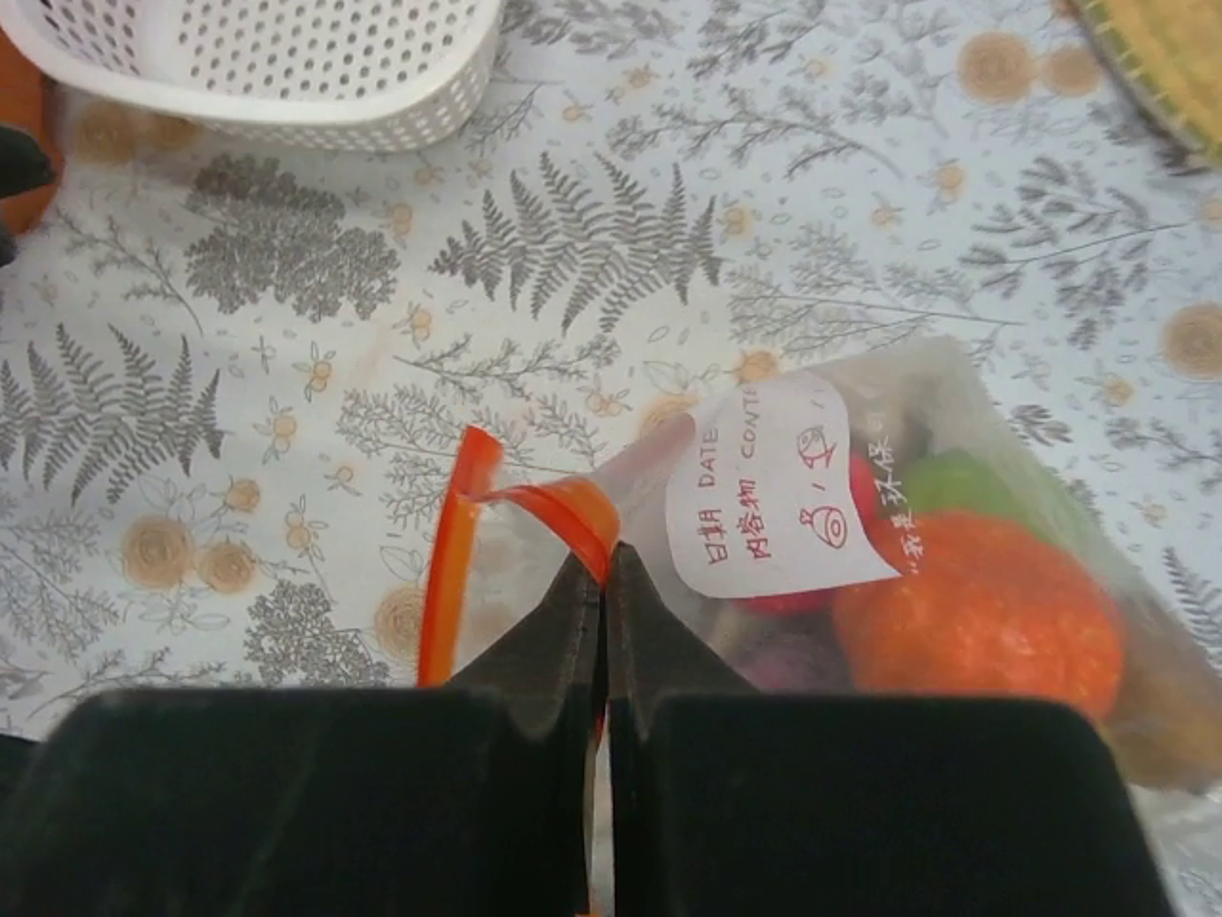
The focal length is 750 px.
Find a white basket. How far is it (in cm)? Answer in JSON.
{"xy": [337, 75], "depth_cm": 41.0}
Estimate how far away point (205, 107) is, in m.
0.323
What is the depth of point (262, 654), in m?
0.401
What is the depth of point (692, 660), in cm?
8.8
